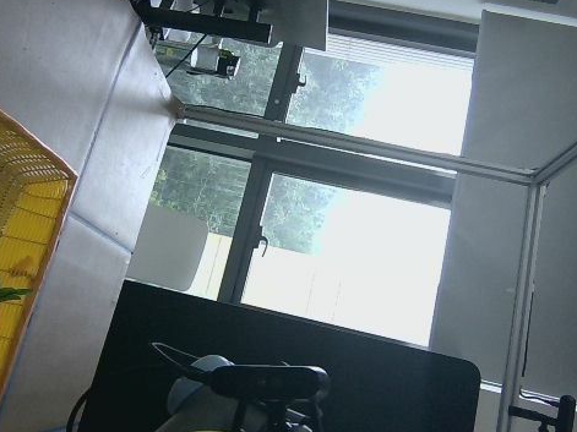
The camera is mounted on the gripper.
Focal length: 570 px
(1) Now determine: the surface at column 240, row 14 or the surface at column 18, row 316, which is farther from the camera?
Solution: Comparing the surface at column 240, row 14 with the surface at column 18, row 316, the object at greater depth is the surface at column 240, row 14.
(2) Which of the two, the surface at column 517, row 306 or the surface at column 39, row 203, is further from the camera?
Solution: Of the surface at column 517, row 306 and the surface at column 39, row 203, the one sitting further away is the surface at column 517, row 306.
(3) Say how far the surface at column 18, row 316 is from the surface at column 39, row 203.
Solution: Measured point to point, the surface at column 18, row 316 and the surface at column 39, row 203 are 16.1 cm apart.
(4) Give the 3D distance separating the surface at column 517, row 306 and the surface at column 245, row 16.
Solution: distance from the surface at column 517, row 306 to the surface at column 245, row 16 is roughly 92.5 cm
(5) I'd like to know how much farther the surface at column 245, row 16 is than the surface at column 37, row 16 from where the camera is.
Solution: The camera's distance to the surface at column 245, row 16 is greater than its distance to the surface at column 37, row 16 by 58.2 cm.
(6) Please report the distance between the lens and the surface at column 75, row 320.
Solution: In camera coordinates, the surface at column 75, row 320 has a depth of 112.5 cm.
(7) What's the distance between the surface at column 240, row 14 and the surface at column 75, row 320?
Solution: The direct distance between the surface at column 240, row 14 and the surface at column 75, row 320 works out to 78.3 cm.
